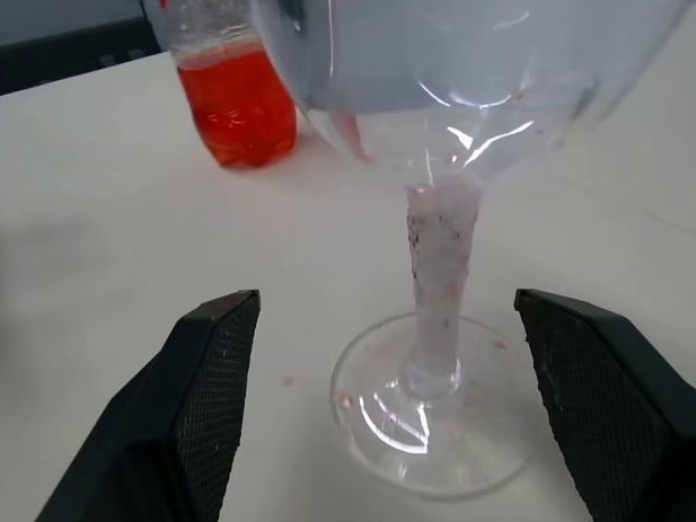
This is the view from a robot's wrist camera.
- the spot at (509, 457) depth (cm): 14
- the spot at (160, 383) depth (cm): 6
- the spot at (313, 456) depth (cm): 14
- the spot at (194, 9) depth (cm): 25
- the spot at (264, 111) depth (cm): 29
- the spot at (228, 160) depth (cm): 30
